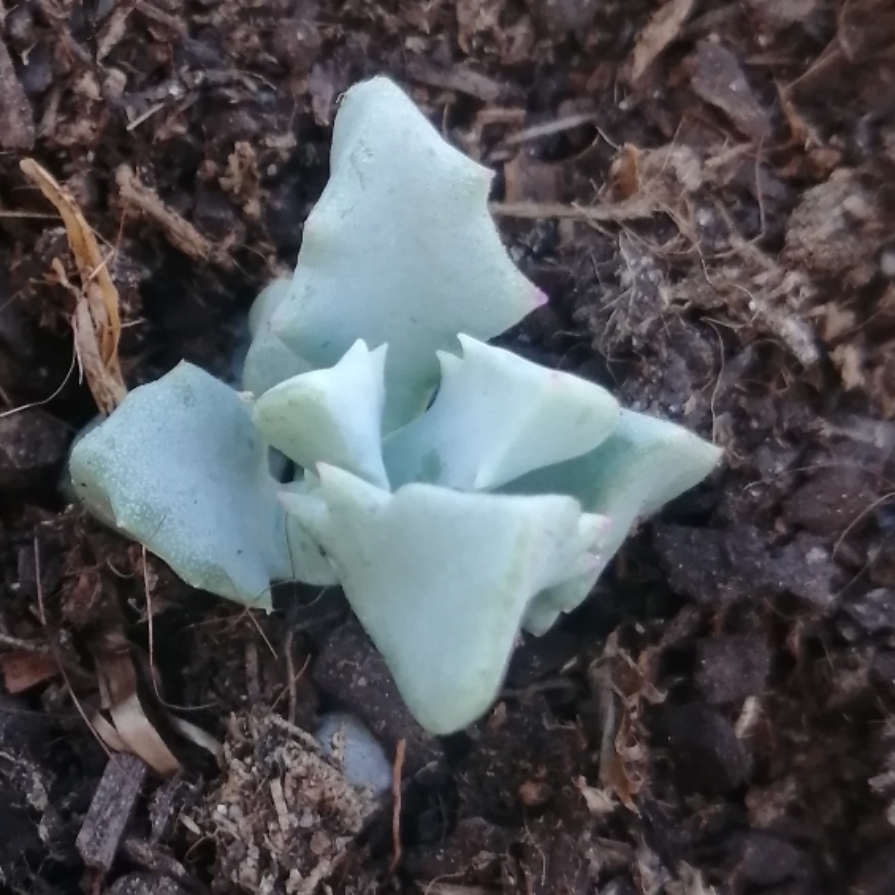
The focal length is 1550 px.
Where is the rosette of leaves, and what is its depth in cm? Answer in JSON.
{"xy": [393, 434], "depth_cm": 11.1}
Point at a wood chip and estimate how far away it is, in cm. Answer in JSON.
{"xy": [89, 295], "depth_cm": 12.3}
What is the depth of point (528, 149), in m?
0.137
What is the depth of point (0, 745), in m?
0.122
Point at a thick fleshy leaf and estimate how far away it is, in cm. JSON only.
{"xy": [399, 249], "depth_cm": 11.1}
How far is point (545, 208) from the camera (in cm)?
13.3
